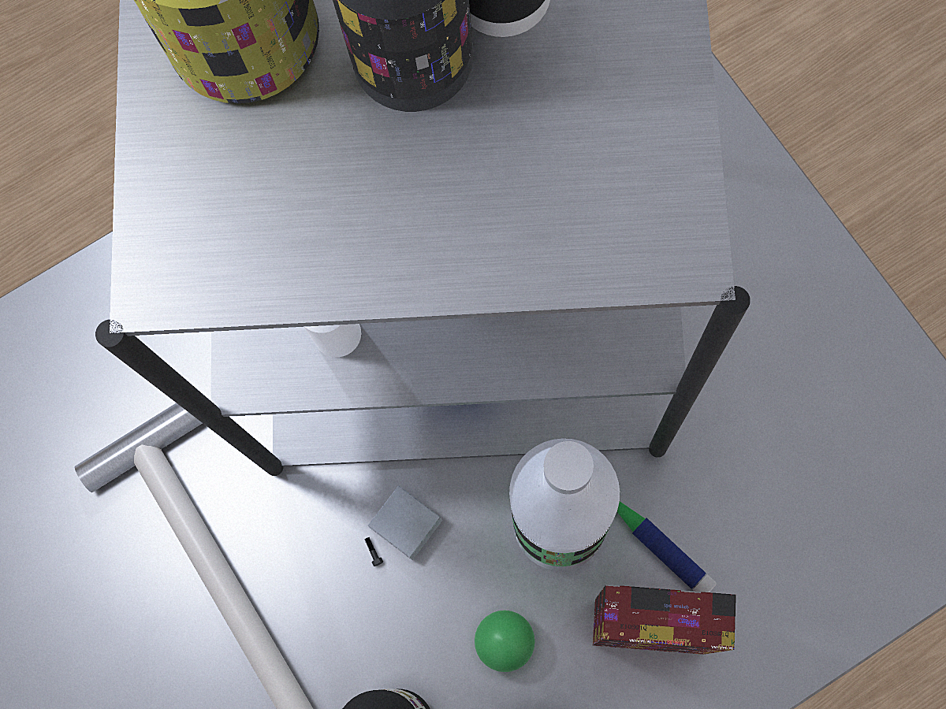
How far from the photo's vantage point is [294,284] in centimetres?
66.7

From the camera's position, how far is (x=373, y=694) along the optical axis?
893 millimetres

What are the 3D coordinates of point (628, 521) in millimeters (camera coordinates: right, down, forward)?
(127, 136, 1046)

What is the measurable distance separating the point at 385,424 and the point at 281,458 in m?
0.092

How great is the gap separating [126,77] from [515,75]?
0.700ft

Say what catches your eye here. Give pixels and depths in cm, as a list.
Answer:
- block (405, 522): 104.5 cm
- bottle (563, 502): 81.8 cm

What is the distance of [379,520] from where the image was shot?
1047 millimetres

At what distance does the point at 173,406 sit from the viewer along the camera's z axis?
1.080 meters

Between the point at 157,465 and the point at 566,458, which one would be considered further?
the point at 157,465

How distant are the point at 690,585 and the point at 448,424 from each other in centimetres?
23.9

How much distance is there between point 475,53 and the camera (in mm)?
694

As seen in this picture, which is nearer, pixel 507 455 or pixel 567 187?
pixel 567 187

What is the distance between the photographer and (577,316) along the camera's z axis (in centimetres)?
87.6

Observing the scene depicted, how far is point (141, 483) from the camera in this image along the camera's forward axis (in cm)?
108.7

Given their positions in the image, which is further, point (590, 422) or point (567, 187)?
point (590, 422)

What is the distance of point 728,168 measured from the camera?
44.55 inches

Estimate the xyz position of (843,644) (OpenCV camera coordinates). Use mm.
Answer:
(297, 233, 1027)

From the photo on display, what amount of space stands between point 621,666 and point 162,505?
398mm
